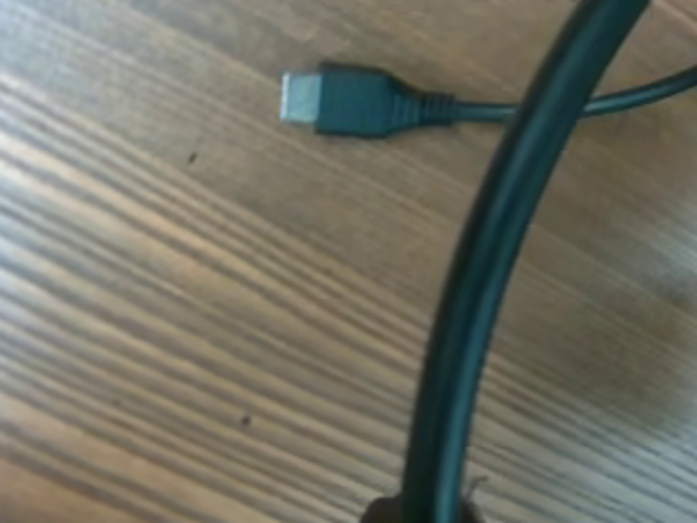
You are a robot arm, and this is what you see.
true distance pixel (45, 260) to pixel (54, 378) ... 0.04 m
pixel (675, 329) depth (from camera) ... 0.26 m
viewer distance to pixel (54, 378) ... 0.25 m
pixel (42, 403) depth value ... 0.26 m
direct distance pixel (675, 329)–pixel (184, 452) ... 0.18 m
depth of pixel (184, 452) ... 0.26 m
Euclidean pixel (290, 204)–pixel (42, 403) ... 0.10 m
